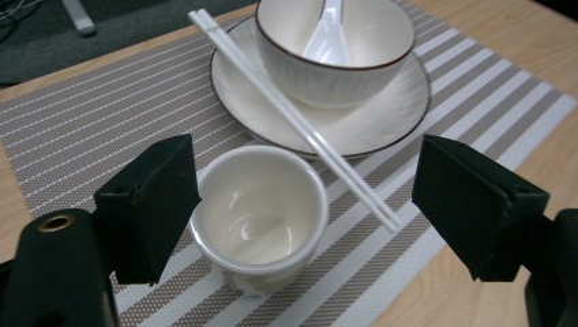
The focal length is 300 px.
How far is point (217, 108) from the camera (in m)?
0.256
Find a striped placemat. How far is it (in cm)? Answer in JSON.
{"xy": [89, 128], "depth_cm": 23.4}
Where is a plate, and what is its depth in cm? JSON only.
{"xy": [394, 108], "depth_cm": 25.3}
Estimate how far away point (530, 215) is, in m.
0.067
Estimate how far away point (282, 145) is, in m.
0.218
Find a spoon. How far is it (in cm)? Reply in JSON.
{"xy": [327, 34], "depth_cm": 24.5}
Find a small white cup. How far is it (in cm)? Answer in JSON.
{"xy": [259, 218], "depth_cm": 20.4}
